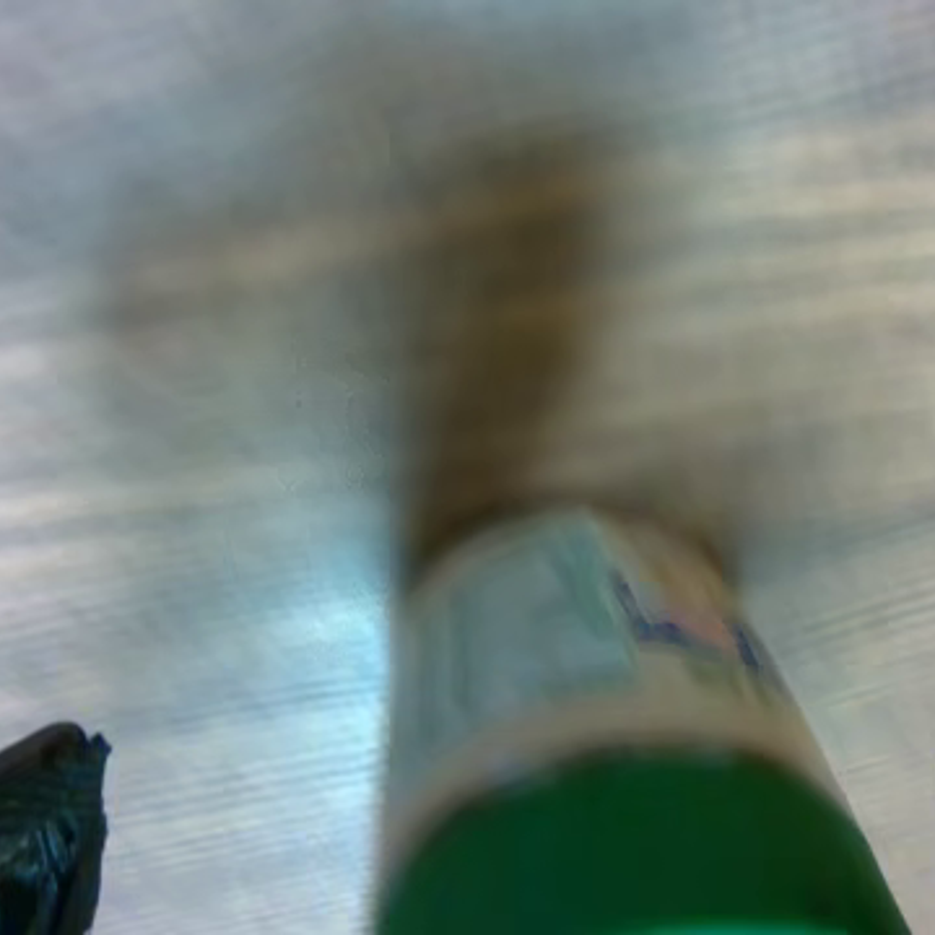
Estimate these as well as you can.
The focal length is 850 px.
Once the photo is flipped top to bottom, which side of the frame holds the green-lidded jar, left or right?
right
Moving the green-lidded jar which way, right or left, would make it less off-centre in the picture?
left
